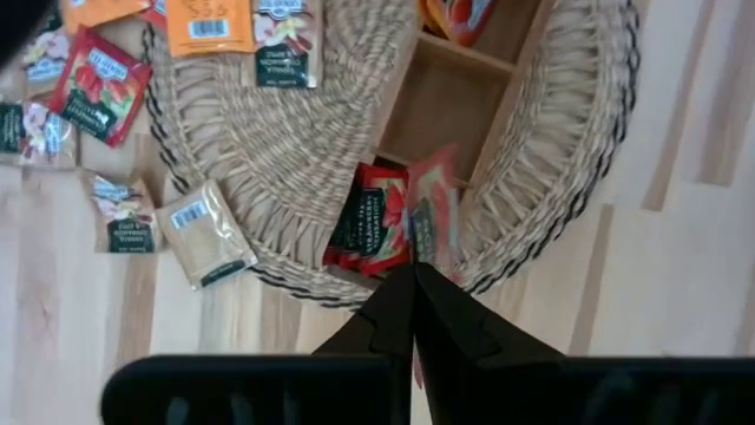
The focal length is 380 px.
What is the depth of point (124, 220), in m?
0.322
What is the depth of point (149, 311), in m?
0.334
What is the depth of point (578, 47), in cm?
27.7
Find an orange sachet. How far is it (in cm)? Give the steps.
Pixel: (208, 23)
Edges: (168, 28), (251, 24)
Span in pixels = sqrt((251 - 168)^2 + (28 - 24)^2) = 83 px
True span: about 6.5 cm
Depth = focal length * true span / span in pixels = 380 * 6.5 / 83 = 29.8 cm
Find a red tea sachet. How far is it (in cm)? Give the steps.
Pixel: (98, 96)
Edges: (80, 128), (118, 49)
Span in pixels = sqrt((118 - 80)^2 + (128 - 49)^2) = 88 px
True span: about 7.4 cm
Depth = focal length * true span / span in pixels = 380 * 7.4 / 88 = 32.0 cm
